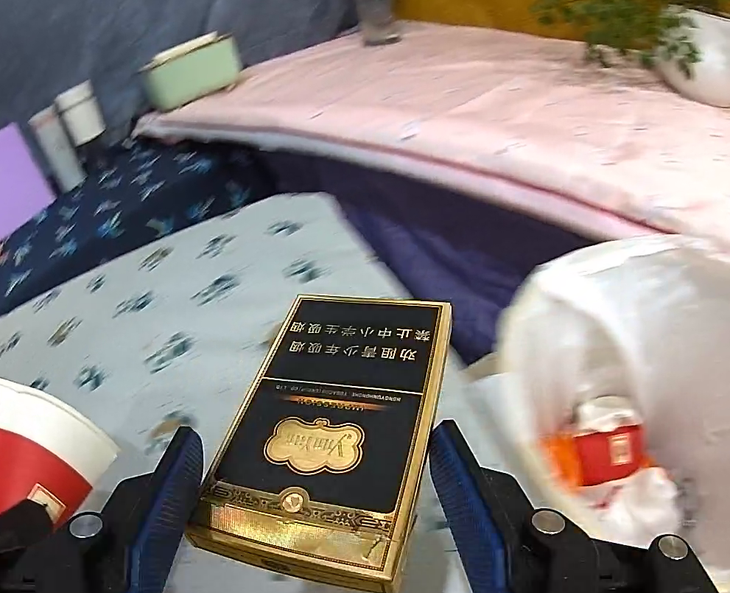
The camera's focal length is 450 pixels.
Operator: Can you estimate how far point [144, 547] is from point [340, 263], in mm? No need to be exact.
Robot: roughly 308 mm
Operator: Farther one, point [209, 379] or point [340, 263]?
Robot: point [340, 263]
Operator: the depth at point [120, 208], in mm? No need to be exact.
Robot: roughly 658 mm
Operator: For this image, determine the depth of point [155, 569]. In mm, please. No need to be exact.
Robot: roughly 66 mm
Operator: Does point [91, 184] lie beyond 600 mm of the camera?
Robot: yes
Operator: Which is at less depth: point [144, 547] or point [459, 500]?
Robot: point [144, 547]
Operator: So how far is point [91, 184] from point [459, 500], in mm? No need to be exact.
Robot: roughly 960 mm
